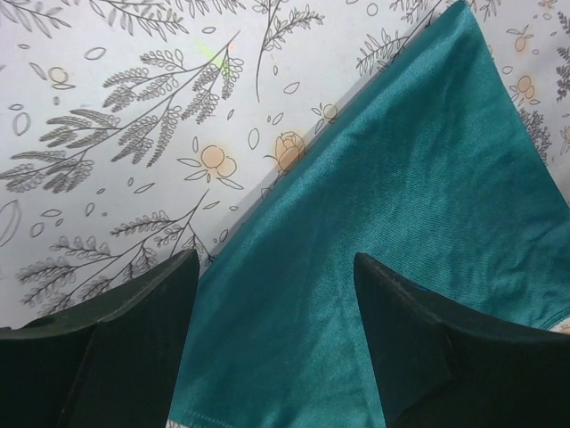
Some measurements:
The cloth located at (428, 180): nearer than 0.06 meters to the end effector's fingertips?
No
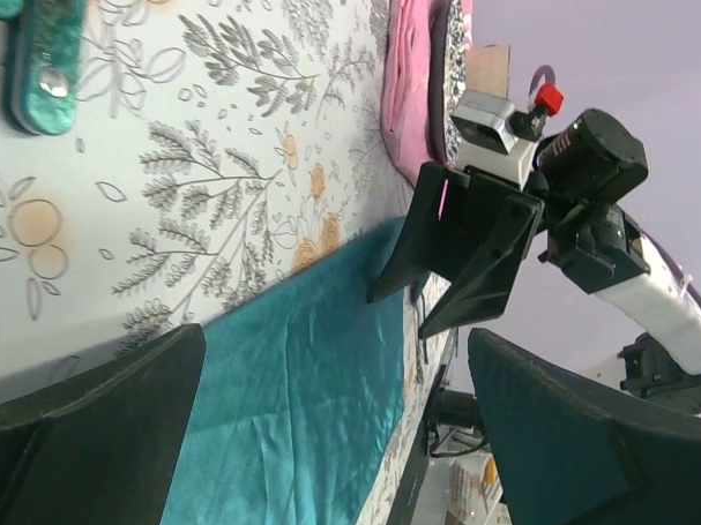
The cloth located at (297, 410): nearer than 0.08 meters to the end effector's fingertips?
No
